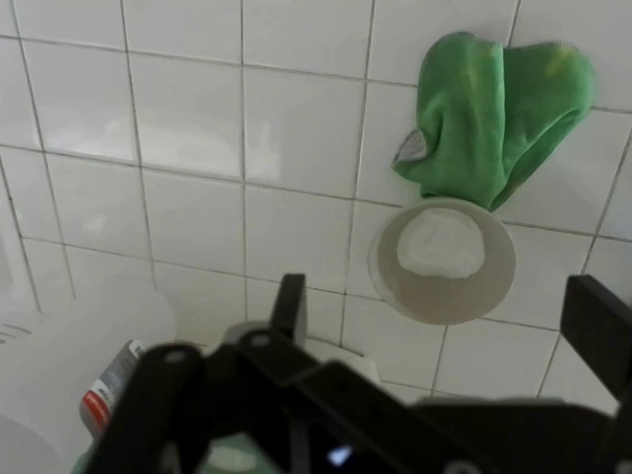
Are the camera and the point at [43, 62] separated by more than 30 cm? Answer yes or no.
Yes
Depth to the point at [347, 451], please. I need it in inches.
It's about 3.2 in away.
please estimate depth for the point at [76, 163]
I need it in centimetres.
Somewhere near 52.7 cm.
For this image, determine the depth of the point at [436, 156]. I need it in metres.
Somewhere near 0.409 m.
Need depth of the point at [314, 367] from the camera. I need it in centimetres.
Around 9.9 cm.
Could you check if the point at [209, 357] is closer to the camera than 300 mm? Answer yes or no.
Yes
